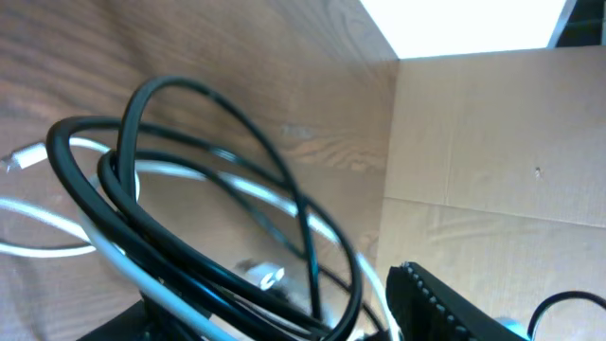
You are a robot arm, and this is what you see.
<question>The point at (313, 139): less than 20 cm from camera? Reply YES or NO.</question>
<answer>NO</answer>
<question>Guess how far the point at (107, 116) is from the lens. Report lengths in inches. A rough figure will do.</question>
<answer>The depth is 9 in.</answer>
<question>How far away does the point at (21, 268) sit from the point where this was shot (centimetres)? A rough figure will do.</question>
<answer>Depth: 21 cm.</answer>
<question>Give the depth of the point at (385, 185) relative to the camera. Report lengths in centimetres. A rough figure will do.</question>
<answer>Its depth is about 91 cm.</answer>
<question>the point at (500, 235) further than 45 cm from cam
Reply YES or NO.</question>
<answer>YES</answer>
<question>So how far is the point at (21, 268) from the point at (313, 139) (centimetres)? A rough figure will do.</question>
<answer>About 40 cm apart.</answer>
